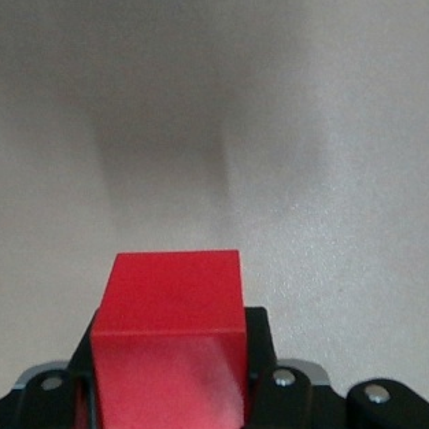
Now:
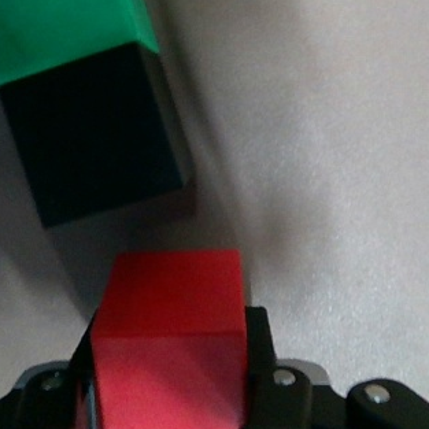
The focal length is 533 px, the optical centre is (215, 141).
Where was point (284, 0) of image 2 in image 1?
out of view
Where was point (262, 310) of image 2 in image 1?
on the gripper
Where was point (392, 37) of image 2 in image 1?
out of view
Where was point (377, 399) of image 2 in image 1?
on the gripper
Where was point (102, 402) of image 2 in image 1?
on the gripper
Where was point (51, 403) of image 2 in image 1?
on the gripper
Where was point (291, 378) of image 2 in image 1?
on the gripper
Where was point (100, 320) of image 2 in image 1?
on the gripper
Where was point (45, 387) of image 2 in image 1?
on the gripper
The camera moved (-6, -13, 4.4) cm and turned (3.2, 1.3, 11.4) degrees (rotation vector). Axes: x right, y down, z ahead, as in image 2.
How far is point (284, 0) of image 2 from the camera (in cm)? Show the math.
In image 1: out of view, so can't triangulate
Depth by eye ≈ 15.5 cm
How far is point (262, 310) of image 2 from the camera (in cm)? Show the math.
In image 1: it moves with the camera, so can't triangulate
Depth by eye ≈ 15.3 cm
